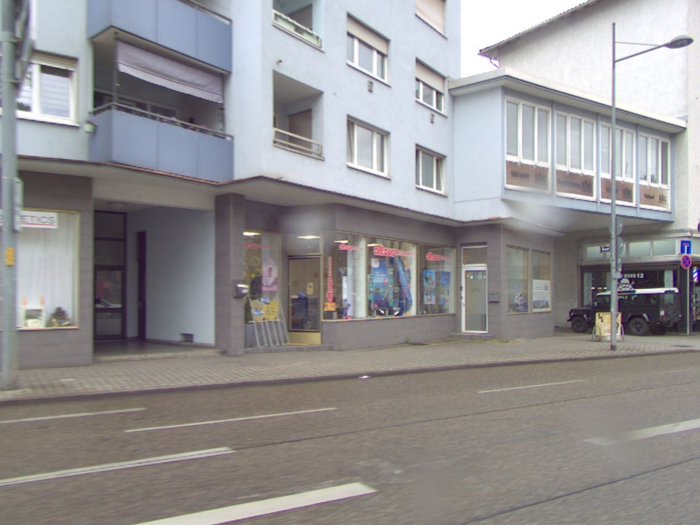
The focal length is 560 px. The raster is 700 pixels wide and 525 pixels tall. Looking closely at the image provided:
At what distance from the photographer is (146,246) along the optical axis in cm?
1520

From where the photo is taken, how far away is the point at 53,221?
11167 millimetres

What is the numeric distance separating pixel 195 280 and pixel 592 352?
11.4 metres

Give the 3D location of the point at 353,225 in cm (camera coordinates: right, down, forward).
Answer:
(8, -101, 1600)

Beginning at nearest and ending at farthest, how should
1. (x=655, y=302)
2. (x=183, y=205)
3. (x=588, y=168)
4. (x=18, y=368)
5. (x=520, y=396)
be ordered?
1. (x=520, y=396)
2. (x=18, y=368)
3. (x=183, y=205)
4. (x=588, y=168)
5. (x=655, y=302)

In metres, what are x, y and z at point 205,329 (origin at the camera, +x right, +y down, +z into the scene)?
(-3.67, 1.63, 13.67)

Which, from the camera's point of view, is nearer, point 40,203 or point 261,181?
point 40,203

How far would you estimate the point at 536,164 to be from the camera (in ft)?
72.2

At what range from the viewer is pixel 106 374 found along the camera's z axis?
984 cm

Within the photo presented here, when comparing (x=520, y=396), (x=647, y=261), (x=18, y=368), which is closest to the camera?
(x=520, y=396)

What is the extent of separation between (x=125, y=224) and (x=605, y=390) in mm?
12887

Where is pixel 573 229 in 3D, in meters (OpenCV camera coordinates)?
(11.63, -1.64, 31.29)

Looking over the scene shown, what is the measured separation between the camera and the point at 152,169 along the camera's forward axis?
11.4 meters

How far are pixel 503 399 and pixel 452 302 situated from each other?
1313cm

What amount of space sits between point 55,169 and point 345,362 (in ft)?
24.0

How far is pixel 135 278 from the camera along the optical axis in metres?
16.1

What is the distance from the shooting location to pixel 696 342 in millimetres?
19992

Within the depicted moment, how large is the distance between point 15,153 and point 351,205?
28.9 ft

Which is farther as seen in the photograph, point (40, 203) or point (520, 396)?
point (40, 203)

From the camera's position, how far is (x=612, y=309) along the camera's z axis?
74.1 ft

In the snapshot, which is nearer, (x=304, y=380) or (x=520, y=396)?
(x=520, y=396)

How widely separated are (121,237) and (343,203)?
21.8 ft

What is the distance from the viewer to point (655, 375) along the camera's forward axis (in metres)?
11.3
